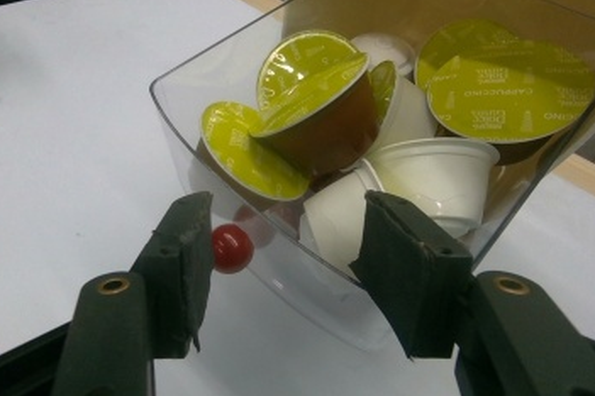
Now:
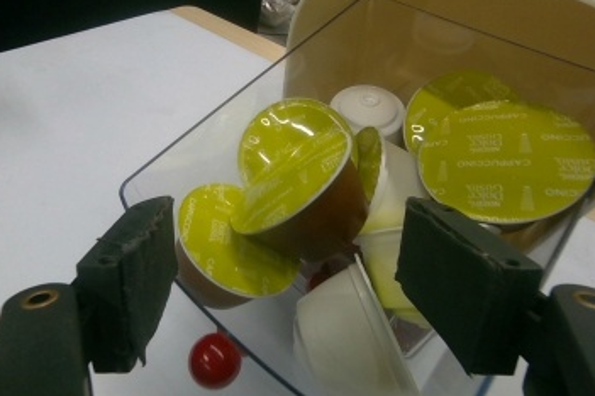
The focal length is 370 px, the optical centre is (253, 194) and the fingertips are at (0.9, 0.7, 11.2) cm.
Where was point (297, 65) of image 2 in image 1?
[314, 12]
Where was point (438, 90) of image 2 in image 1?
[450, 36]
